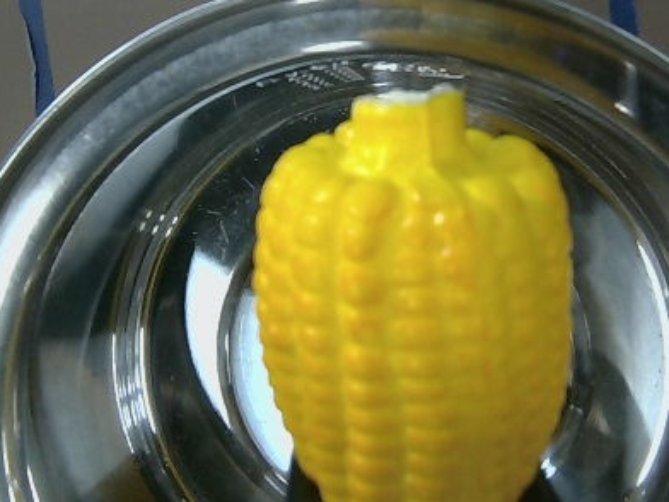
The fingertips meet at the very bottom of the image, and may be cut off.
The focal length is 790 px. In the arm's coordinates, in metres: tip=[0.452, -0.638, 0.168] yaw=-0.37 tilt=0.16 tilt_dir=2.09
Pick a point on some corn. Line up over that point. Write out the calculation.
Corn: pixel (413, 267)
Going straight down, the gripper lands at: (410, 479)
Gap right in the picture ≈ 0.004 m
Gap up in the picture ≈ 0.047 m
Picture right, in the arm's axes = (cos(yaw), sin(yaw)) = (cos(-0.37), sin(-0.37)) = (0.932, -0.362)
Picture up, in the arm's axes = (-sin(yaw), cos(yaw)) = (0.362, 0.932)
Move = gap right × picture right + gap up × picture up = 0.004 × (0.932, -0.362) + 0.047 × (0.362, 0.932) = (0.021, 0.042) m
New position = tip + move = (0.452, -0.638) + (0.021, 0.042) = (0.473, -0.596) m
Length of the move = √(0.021² + 0.042²) = 0.047 m
Already lined up (within 0.02 m)? 0.047 ≥ 0.02, so no
